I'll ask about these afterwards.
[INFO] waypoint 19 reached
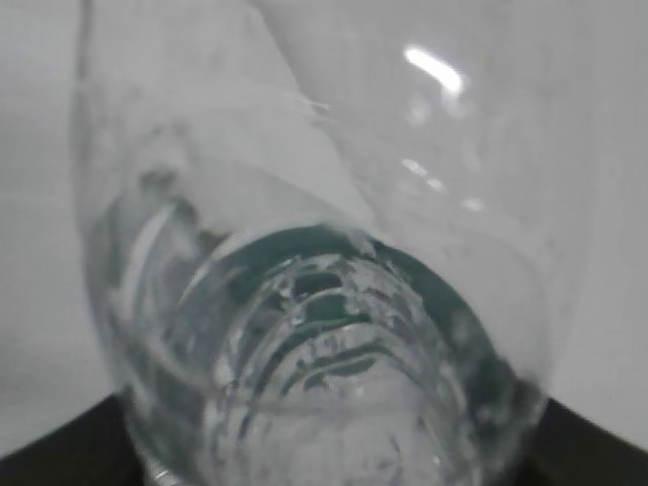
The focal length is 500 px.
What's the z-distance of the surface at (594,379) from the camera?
14.9 inches

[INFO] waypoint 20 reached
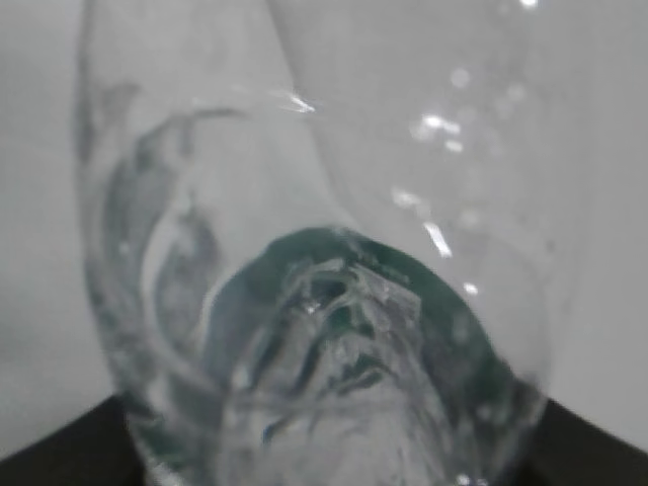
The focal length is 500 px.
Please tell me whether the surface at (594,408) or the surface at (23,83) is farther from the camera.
the surface at (594,408)

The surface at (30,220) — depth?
7.8 inches

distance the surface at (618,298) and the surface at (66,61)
14.7 inches

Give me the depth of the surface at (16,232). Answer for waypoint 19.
7.9 inches

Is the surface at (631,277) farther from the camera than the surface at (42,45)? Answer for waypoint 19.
yes

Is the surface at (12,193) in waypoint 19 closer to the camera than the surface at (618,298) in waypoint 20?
yes

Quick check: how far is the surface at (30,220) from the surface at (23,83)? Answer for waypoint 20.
2.7 inches

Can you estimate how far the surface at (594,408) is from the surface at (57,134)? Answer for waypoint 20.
15.0 inches

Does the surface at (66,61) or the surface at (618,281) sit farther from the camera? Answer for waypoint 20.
the surface at (618,281)

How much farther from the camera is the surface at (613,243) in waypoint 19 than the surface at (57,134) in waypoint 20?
5.6 inches

